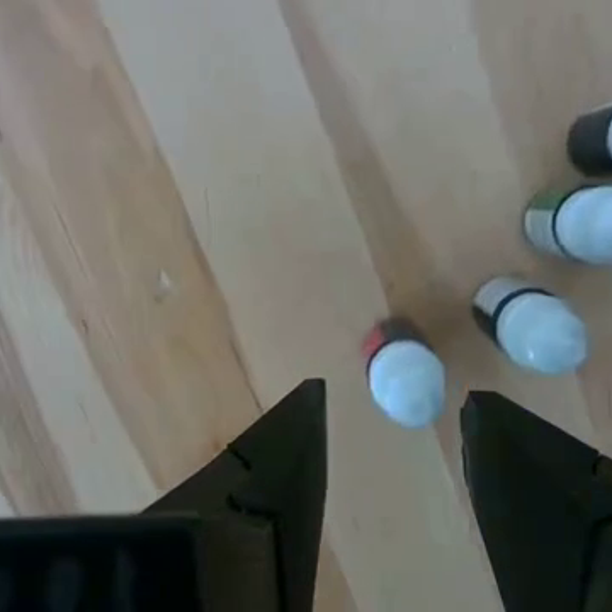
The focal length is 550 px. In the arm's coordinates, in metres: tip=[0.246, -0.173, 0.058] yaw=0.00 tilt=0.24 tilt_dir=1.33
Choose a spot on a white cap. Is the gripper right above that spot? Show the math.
White cap: at (405, 366)
Spot straight below the gripper: (396, 393)
Gap right in the picture ~ 0.003 m
Gap up in the picture ~ 0.005 m
Picture right, in the arm's axes = (cos(yaw), sin(yaw)) = (cos(0.00), sin(0.00)) = (1.000, 0.000)
Picture up, in the arm's axes = (-sin(yaw), cos(yaw)) = (0.000, 1.000)
Move = gap right * picture right + gap up * picture up = 0.003 * (1.000, 0.000) + 0.005 * (0.000, 1.000) = (0.003, 0.005) m
Target = tip + move = (0.246, -0.173) + (0.003, 0.005) = (0.249, -0.168) m
Distance to move = sqrt(0.003**2 + 0.005**2) = 0.006 m
Lined up (within 0.02 m)? 0.006 < 0.02, so yes
